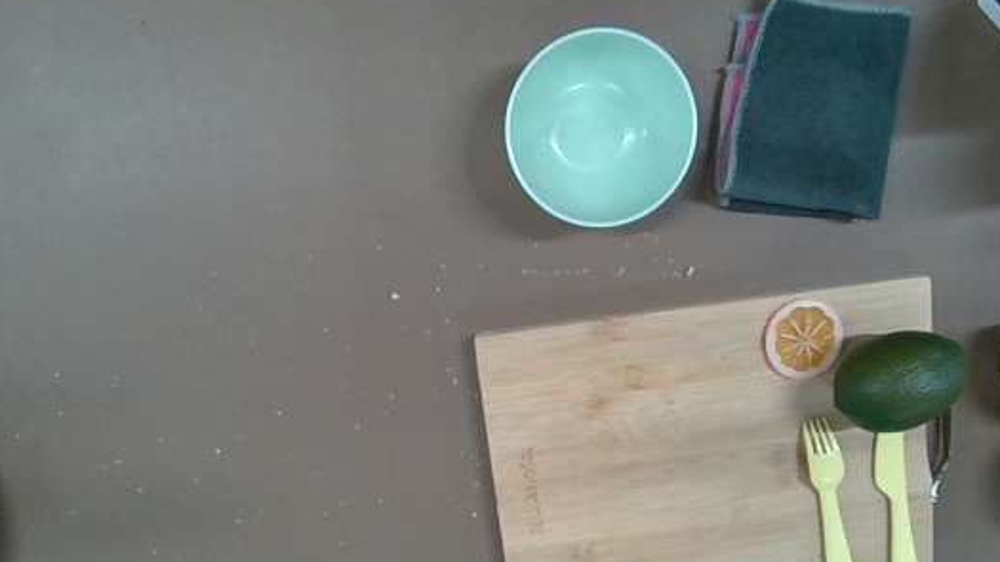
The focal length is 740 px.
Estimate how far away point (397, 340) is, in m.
0.531
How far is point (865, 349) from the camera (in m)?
0.493
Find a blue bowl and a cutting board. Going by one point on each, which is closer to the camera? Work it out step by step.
Blue bowl: pixel (602, 117), depth ≈ 49.3 cm
Cutting board: pixel (650, 475), depth ≈ 54.2 cm
Depths: 49.3 < 54.2
Closer: blue bowl
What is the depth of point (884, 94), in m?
0.491
